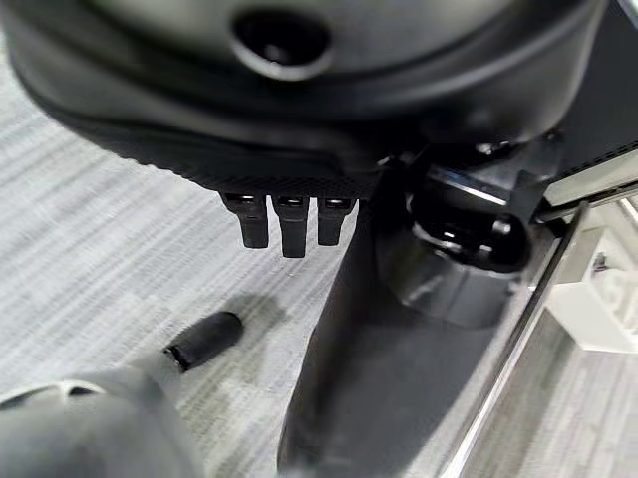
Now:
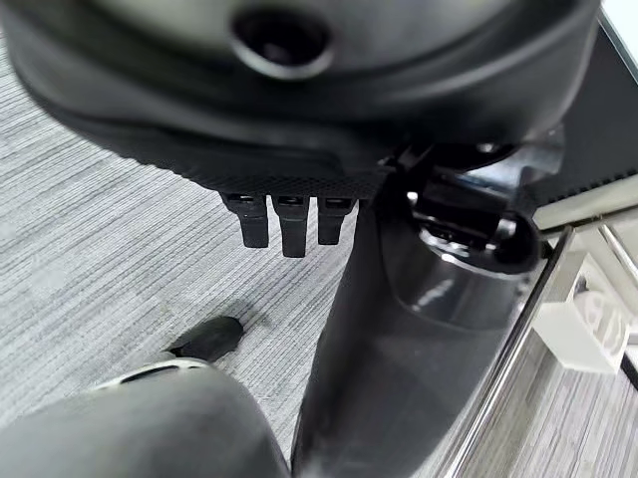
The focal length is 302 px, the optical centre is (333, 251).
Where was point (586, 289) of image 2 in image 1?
[605, 267]
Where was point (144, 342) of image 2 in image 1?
[143, 339]
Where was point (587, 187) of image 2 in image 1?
[603, 158]
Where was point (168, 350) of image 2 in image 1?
[167, 347]
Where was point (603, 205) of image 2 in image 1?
[621, 176]
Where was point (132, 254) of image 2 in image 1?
[127, 254]
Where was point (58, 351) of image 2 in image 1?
[61, 351]
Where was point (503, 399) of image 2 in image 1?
[517, 385]
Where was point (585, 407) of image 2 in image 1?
[607, 390]
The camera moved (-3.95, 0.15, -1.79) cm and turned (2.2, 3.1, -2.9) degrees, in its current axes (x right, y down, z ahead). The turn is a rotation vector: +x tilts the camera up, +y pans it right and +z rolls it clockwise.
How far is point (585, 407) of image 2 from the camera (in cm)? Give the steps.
In image 1: (607, 390)
Lens distortion: small
Without the rotation = (607, 390) rotated by (-2.2, -3.1, 2.9) degrees = (576, 411)
Shift in x = 576 - 585 = -9 px, too small to triangulate
Depth: about 90.8 cm
